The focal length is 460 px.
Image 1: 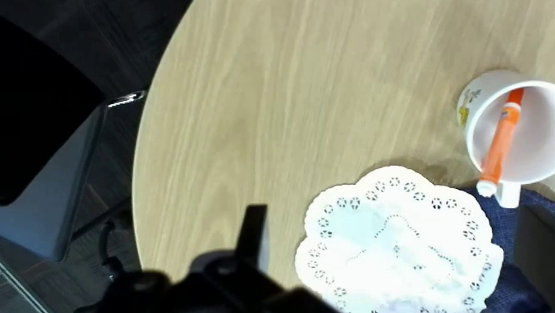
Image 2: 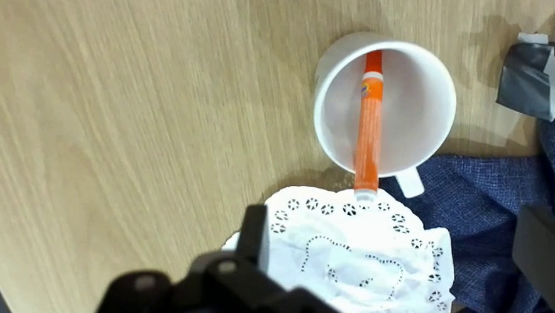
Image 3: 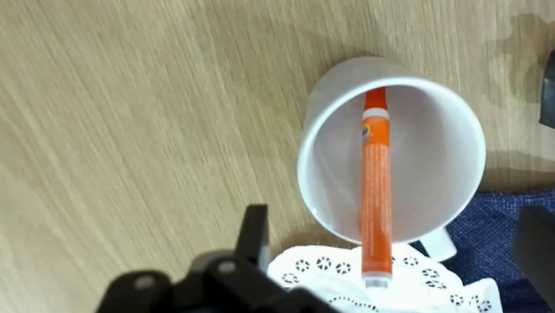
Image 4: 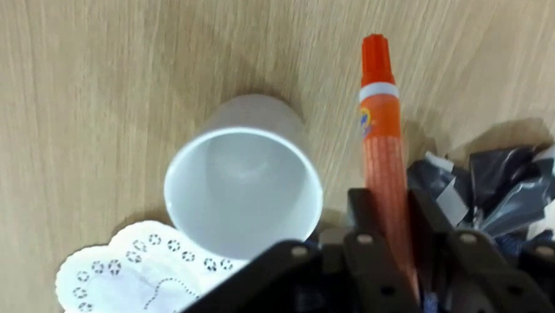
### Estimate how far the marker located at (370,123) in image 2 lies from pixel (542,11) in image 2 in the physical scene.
around 184 mm

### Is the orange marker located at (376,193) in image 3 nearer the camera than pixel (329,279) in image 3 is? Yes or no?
yes

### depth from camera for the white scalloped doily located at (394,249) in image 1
around 526 mm

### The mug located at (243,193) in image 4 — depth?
around 347 mm

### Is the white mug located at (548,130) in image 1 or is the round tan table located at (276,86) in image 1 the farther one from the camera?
the round tan table

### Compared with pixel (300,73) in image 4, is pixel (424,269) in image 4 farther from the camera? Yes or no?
no

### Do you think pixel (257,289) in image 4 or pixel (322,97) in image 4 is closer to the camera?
pixel (257,289) in image 4

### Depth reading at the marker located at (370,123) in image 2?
around 317 mm

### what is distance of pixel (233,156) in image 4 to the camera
around 351 mm

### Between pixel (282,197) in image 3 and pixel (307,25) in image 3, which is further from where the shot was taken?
pixel (282,197) in image 3

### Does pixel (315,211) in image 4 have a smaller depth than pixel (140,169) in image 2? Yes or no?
yes

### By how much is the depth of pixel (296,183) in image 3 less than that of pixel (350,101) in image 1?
151 mm

